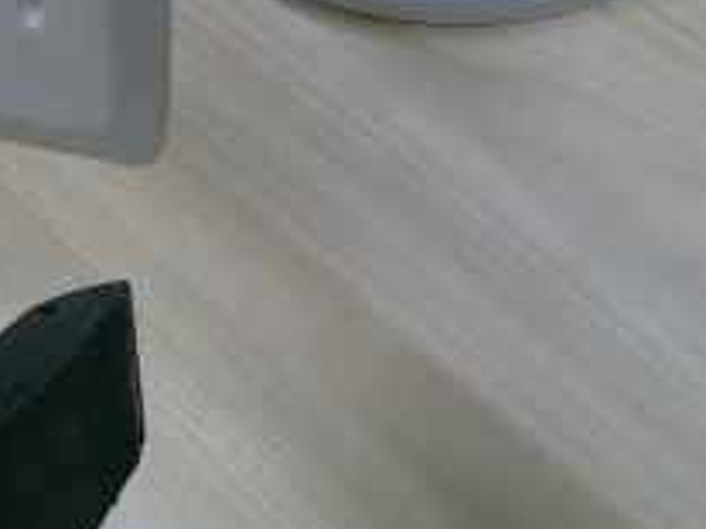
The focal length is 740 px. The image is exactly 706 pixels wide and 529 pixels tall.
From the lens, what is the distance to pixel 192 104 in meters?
0.204

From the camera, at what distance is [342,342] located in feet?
0.585

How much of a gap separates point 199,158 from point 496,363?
9.4cm

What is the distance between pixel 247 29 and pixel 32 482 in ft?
0.537

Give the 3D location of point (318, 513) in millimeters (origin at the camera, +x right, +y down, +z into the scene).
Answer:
(-8, 56, 166)

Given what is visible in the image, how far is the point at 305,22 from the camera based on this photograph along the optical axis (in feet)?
0.684

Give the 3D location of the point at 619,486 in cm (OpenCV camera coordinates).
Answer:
(5.9, 4.9, 16.1)

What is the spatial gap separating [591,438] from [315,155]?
98 mm

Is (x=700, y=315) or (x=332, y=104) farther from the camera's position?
(x=332, y=104)

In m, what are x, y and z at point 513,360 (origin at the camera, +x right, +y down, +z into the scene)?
(0.038, 0.022, 0.173)

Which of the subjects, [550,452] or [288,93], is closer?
[550,452]

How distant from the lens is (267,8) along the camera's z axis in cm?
21.1

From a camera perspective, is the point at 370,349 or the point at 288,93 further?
the point at 288,93

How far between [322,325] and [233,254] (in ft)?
0.097

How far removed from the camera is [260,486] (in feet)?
0.557

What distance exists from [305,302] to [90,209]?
6.3cm

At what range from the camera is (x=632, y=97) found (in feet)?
0.626

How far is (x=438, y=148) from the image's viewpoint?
0.192 m

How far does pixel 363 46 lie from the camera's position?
20.4 cm

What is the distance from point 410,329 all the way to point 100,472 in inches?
4.01

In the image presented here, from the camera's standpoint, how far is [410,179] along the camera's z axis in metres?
0.190
